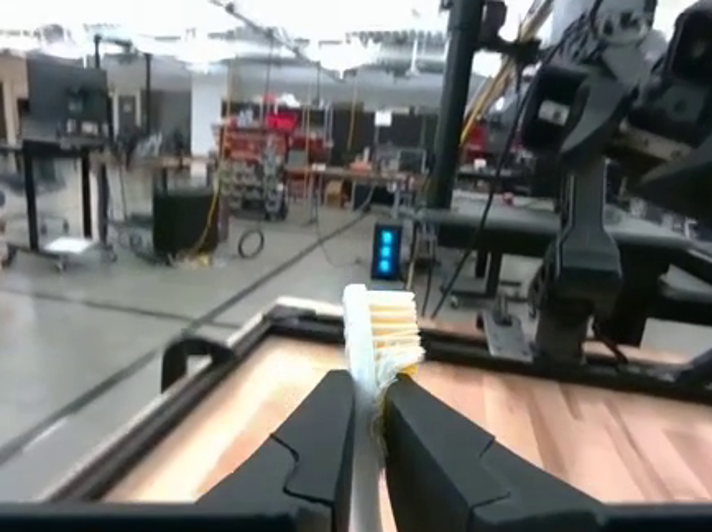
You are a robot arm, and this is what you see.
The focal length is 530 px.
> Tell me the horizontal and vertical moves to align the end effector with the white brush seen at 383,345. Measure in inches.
0.2 inches to the right; 0.3 inches up.
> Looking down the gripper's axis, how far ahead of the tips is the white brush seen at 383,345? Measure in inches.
0.3 inches.
